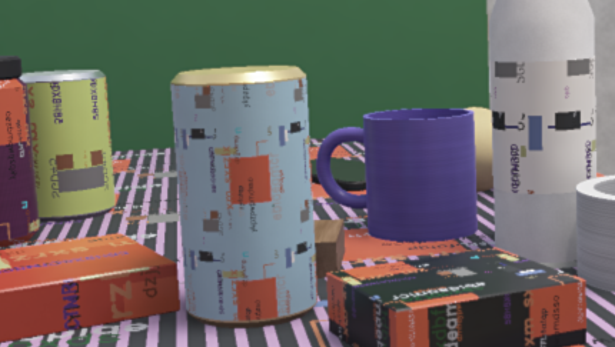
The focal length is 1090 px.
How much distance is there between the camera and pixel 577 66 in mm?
607

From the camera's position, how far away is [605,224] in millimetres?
551

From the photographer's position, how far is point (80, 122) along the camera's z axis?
2.688ft

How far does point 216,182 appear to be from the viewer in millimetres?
513

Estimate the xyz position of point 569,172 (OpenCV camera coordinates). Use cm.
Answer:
(14.8, -0.1, 61.4)

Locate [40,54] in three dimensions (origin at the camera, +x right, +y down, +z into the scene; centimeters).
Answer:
(-29.4, -13.1, 121.4)

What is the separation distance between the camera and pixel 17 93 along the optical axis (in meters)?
0.740

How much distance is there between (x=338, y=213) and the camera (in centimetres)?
80.2

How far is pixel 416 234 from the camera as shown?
0.691 metres

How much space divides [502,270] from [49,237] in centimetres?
38.7

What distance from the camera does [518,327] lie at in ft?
1.507

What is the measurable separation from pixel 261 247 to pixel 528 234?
182 millimetres
